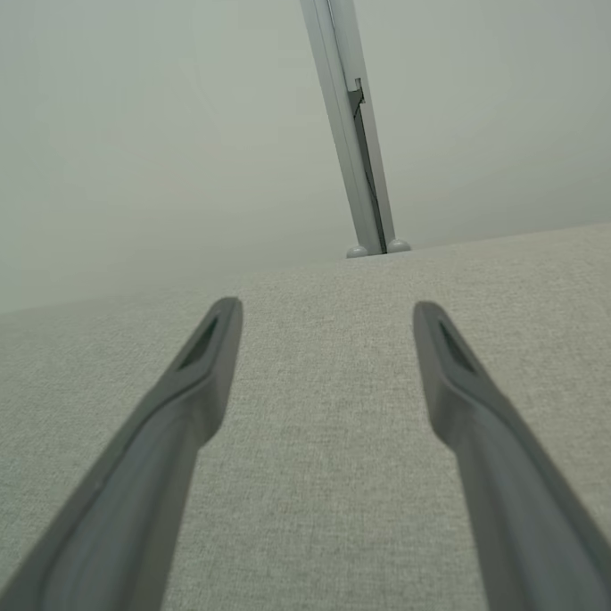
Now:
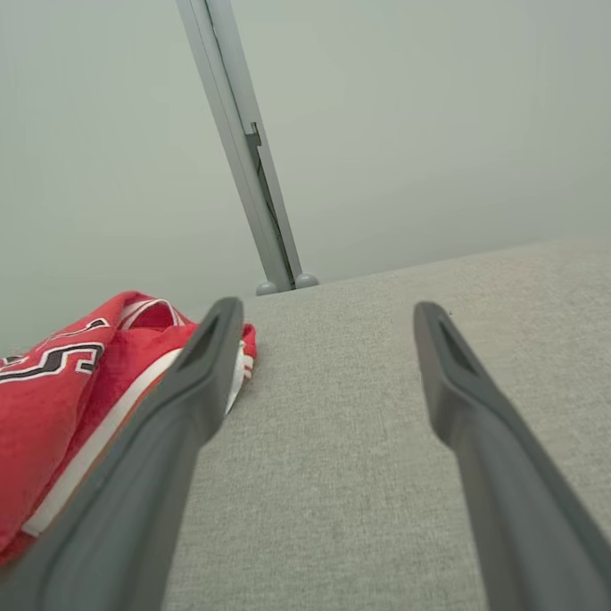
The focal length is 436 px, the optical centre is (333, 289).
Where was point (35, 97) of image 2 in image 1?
[146, 53]
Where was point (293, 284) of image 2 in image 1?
[384, 249]
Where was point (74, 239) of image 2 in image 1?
[176, 195]
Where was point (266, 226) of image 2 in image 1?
[362, 188]
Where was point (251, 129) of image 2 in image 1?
[355, 86]
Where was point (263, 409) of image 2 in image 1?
[389, 366]
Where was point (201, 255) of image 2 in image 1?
[294, 216]
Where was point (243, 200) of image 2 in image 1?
[340, 160]
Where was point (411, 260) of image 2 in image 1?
[513, 230]
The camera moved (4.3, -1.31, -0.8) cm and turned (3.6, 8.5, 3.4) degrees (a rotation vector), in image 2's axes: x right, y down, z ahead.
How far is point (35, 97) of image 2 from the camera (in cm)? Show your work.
In image 1: (146, 53)
Lens distortion: too large to triangulate
Depth by eye ≈ 61.3 cm
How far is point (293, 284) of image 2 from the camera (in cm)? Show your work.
In image 1: (384, 249)
Lens distortion: small
With the camera's turn undone = (384, 249) rotated by (-3.6, -8.5, -3.4) degrees = (317, 276)
Parallax in x = 317 - 293 = 24 px
Pixels from centre = 317 - 333 = -16 px
Depth = (focal length * move right - pixels from centre * move ahead) / parallax = (436 * 4.3 - (-16) * (-0.8)) / 24 = (1874.8 - 12.8) / 24 = 1862 / 24 = 77.6 cm
